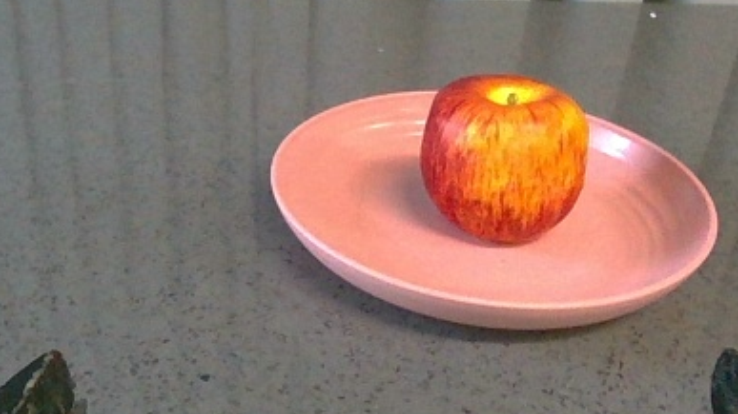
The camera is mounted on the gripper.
### What's the 3D distance the plate at (361, 193) to the apple at (502, 157) in millimeters? No need to be exact.
88 mm

### Width of the apple please. Measure in millimeters. No need to be exact.
69 mm

### What depth would a depth sensor at the camera report for the apple in millimeters? No need to be exact.
303 mm

